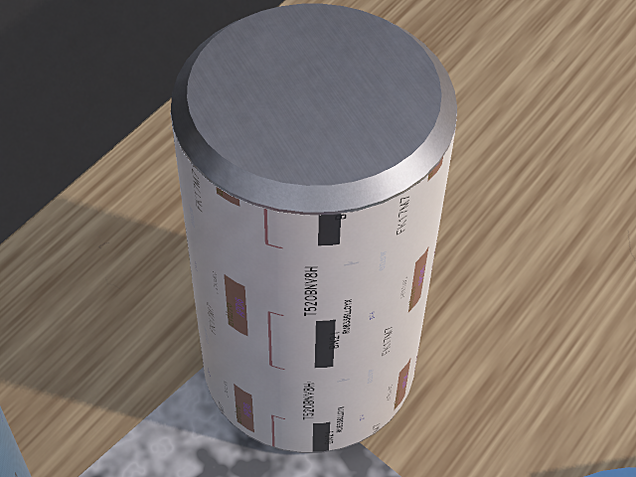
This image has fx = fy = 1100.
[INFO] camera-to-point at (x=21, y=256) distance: 372 mm
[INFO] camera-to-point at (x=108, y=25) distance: 770 mm
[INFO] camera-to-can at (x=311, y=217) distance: 236 mm
